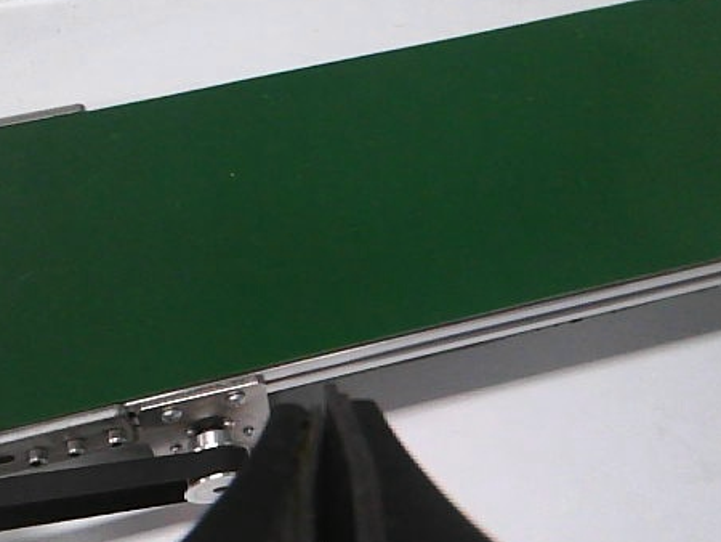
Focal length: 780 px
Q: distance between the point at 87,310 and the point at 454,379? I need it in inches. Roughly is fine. The direct distance between the point at 87,310 and the point at 454,379 works out to 7 in.
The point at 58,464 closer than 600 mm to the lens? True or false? true
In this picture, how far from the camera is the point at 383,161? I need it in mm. In this image, the depth of the point at 383,161 is roughly 349 mm.
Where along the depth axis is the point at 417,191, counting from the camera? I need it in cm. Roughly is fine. Measured from the camera, the point at 417,191 is 34 cm away.
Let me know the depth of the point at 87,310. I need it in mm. The estimated depth of the point at 87,310 from the camera is 305 mm.
